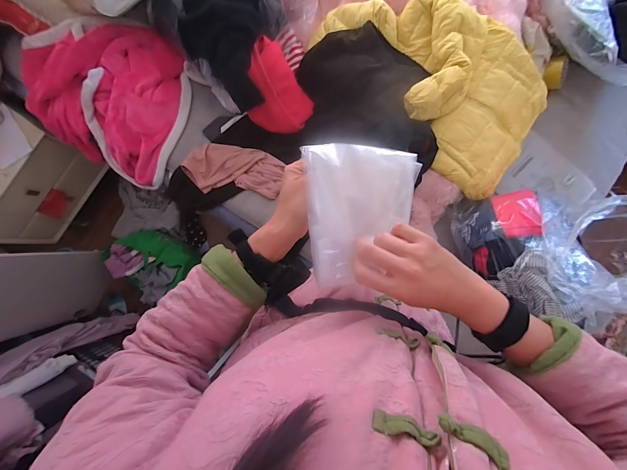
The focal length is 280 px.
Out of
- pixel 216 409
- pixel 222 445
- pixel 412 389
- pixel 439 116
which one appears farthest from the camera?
pixel 439 116

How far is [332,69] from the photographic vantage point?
81.0cm

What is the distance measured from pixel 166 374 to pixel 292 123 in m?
0.763

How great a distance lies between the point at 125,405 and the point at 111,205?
1534mm

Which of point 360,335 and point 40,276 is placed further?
point 40,276

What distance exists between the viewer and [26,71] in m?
0.952

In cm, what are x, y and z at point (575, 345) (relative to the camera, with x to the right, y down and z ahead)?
(26.6, 11.3, 29.0)

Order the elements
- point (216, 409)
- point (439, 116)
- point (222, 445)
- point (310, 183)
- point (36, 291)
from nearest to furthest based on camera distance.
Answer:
1. point (222, 445)
2. point (216, 409)
3. point (310, 183)
4. point (439, 116)
5. point (36, 291)

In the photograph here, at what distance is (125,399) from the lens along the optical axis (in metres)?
0.254

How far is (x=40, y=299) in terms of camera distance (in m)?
1.153

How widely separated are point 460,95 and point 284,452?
0.891 metres

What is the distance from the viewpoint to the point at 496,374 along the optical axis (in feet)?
0.981

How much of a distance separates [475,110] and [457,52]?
0.503ft

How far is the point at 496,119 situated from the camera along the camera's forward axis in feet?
2.592

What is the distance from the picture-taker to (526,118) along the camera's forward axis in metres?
0.822

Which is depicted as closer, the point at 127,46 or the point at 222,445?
the point at 222,445

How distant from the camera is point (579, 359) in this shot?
0.933ft

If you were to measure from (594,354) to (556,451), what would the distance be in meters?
0.117

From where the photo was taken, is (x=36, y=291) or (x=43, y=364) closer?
(x=43, y=364)

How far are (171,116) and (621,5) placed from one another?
1.280 m

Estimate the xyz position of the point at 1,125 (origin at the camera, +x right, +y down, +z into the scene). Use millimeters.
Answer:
(-1139, -401, 1038)

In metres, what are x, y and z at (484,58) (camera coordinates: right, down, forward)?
(0.455, -0.469, 0.757)

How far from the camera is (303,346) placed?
27.6 centimetres
